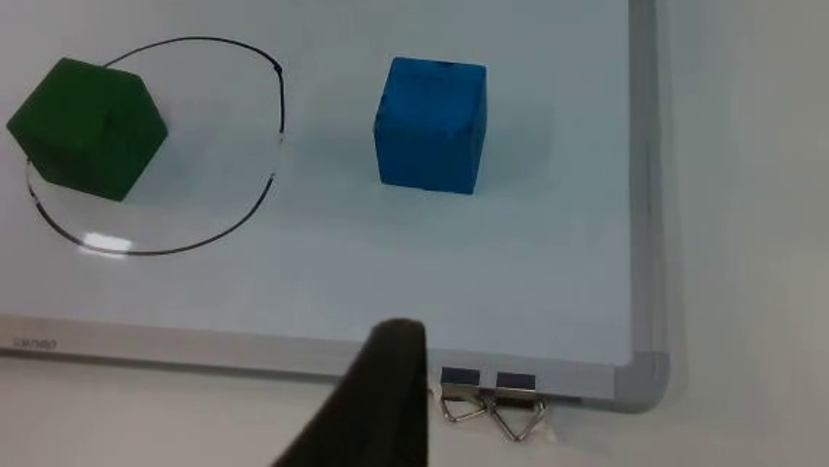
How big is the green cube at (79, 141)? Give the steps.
Real size ≈ 7.4 cm
Opposite edges: (49, 180), (134, 75)
Size in the image = √((134 − 49)² + (180 − 75)²) = 135 px
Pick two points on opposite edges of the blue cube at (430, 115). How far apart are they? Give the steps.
Real size ≈ 6.6 cm
Opposite edges: (423, 187), (437, 62)
Size in the image = √((437 − 423)² + (187 − 62)²) = 126 px
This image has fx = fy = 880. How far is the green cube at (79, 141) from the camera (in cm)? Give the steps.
Distance from the camera = focal length × real size ÷ size in the image = 880 × 7.4 ÷ 135 = 48.2 cm
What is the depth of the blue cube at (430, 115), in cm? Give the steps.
Distance from the camera = focal length × real size ÷ size in the image = 880 × 6.6 ÷ 126 = 46.1 cm
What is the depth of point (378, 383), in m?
0.097
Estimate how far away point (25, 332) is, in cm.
42.6
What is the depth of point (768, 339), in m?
0.409
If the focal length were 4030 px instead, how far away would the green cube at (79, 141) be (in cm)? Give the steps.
Distance from the camera = focal length × real size ÷ size in the image = 4030 × 7.4 ÷ 135 = 220.9 cm
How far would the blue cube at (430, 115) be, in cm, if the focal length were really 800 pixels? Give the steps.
Distance from the camera = focal length × real size ÷ size in the image = 800 × 6.6 ÷ 126 = 41.9 cm
